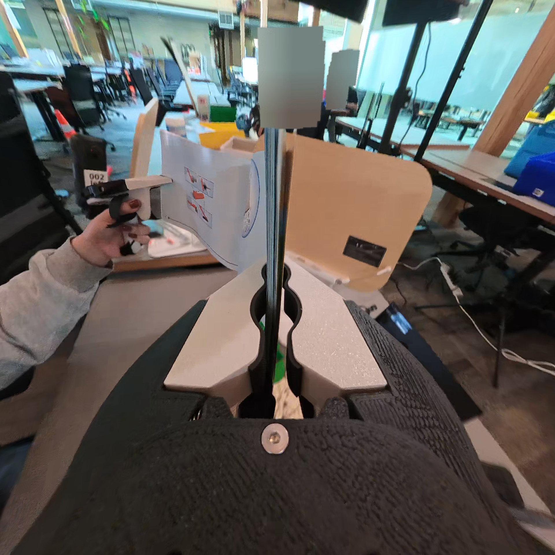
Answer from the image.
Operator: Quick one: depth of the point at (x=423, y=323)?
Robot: 5.1ft.
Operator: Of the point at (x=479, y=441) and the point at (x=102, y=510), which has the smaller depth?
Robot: The point at (x=102, y=510).
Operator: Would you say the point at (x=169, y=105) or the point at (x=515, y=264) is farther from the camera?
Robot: The point at (x=169, y=105).
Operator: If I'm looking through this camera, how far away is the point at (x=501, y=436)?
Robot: 3.5ft.
